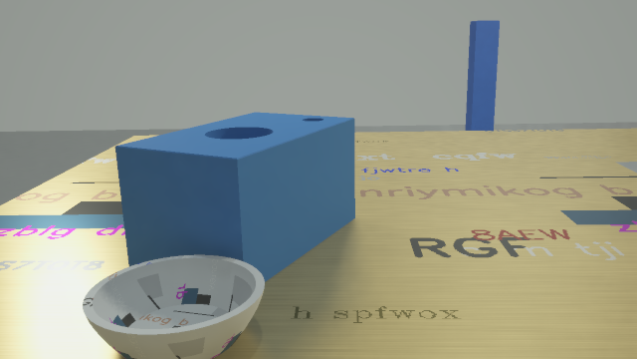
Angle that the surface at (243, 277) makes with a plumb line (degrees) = 21
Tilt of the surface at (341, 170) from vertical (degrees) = 0
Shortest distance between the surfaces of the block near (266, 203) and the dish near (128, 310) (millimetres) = 5
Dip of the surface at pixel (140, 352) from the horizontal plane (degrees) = 60
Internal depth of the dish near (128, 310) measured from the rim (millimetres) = 18
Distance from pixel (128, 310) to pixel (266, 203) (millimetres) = 77
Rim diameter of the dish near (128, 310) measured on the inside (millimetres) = 63
